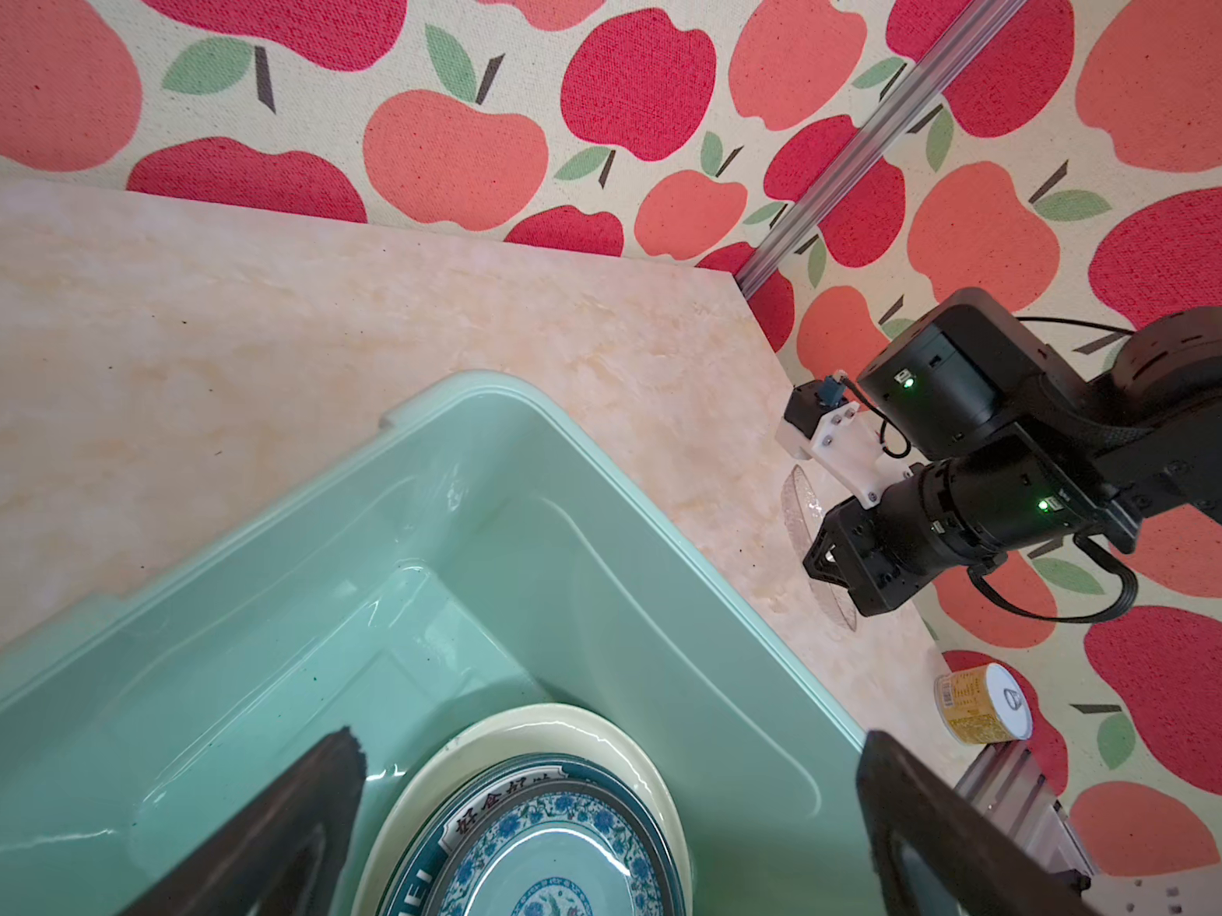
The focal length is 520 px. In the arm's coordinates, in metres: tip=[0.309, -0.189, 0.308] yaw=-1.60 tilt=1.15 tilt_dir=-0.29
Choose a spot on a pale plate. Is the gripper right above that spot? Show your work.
Pale plate: at (543, 728)
Where the gripper would land: (359, 820)
Error right in the picture ≈ 0.097 m
Error up in the picture ≈ 0.048 m
Picture right, in the arm's axes = (cos(yaw), sin(yaw)) = (cos(-1.60), sin(-1.60)) = (-0.029, -1.000)
Picture up, in the arm's axes = (-sin(yaw), cos(yaw)) = (1.000, -0.029)
Move = error right × picture right + error up × picture up = 0.097 × (-0.029, -1.000) + 0.048 × (1.000, -0.029) = (0.045, -0.098) m
Goal = tip + move = (0.309, -0.189) + (0.045, -0.098) = (0.354, -0.287) m
Length of the move = √(0.045² + (-0.098)²) = 0.108 m
Lined up (within 0.02 m)? 0.108 ≥ 0.02, so no
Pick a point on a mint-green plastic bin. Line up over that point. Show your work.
Mint-green plastic bin: at (471, 578)
Where the gripper would land: (359, 820)
Error right in the picture ≈ 0.033 m
Error up in the picture ≈ 0.132 m
Picture right, in the arm's axes = (cos(yaw), sin(yaw)) = (cos(-1.60), sin(-1.60)) = (-0.029, -1.000)
Picture up, in the arm's axes = (-sin(yaw), cos(yaw)) = (1.000, -0.029)
Move = error right × picture right + error up × picture up = 0.033 × (-0.029, -1.000) + 0.132 × (1.000, -0.029) = (0.131, -0.037) m
Goal = tip + move = (0.309, -0.189) + (0.131, -0.037) = (0.440, -0.226) m
Length of the move = √(0.131² + (-0.037)²) = 0.136 m
Lined up already (within 0.02 m)? 0.136 ≥ 0.02, so no
